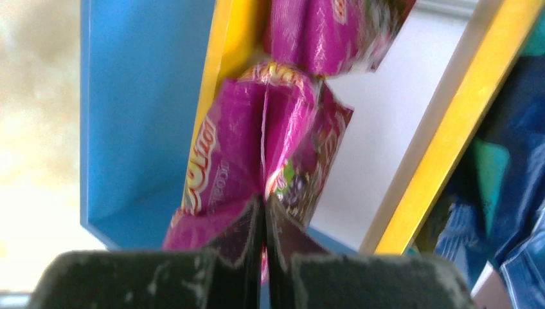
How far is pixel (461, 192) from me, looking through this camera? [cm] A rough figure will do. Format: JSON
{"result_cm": 13}
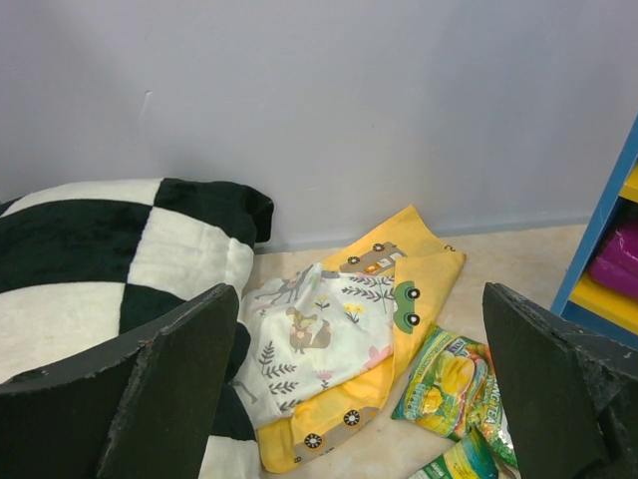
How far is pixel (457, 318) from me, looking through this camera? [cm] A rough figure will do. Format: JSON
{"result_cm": 58}
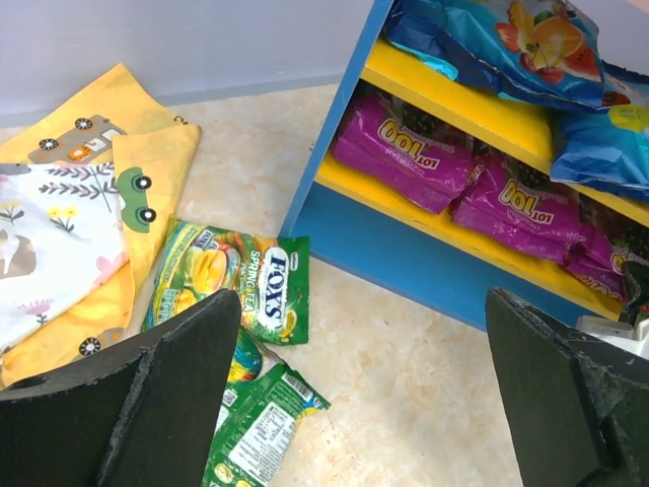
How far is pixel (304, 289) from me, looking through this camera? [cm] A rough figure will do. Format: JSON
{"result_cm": 52}
